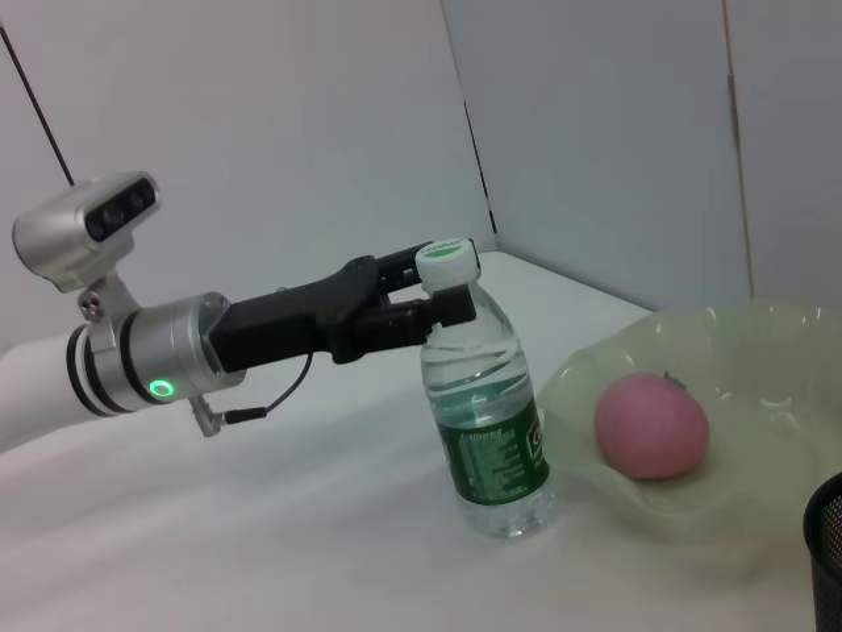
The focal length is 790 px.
For a two-finger grasp, how wide is the pink peach at pixel (651, 425)?

65 millimetres wide.

Can you tell how far the green fruit plate at pixel (750, 348) is from the camera?

Depth: 527 millimetres.

Quick check: how far is the pink peach at pixel (651, 425) from the green fruit plate at pixel (750, 348)?

~114 millimetres

